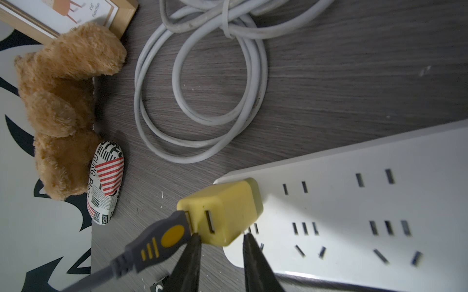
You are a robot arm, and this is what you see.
ok so the painted stone at (106, 182) and the dark grey USB plug at (156, 242), which one is further away from the camera in this shot
the painted stone

Calculate the distance from the white power strip at (355, 202) to the yellow charger at (222, 210).
7.5 cm

Check the length of the painted stone at (106, 182).
15.2 cm

Distance of the yellow charger at (222, 210) from the lens?
8.7 cm

Can you tell how far the white power strip at (355, 202) is from the camera?
9.2 cm

